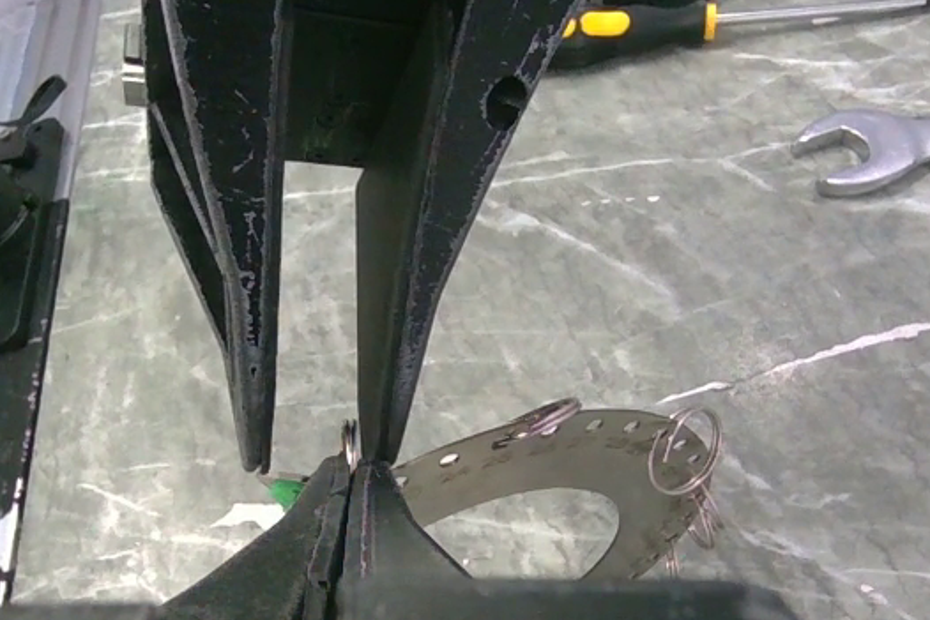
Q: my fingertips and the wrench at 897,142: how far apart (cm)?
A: 29.3 cm
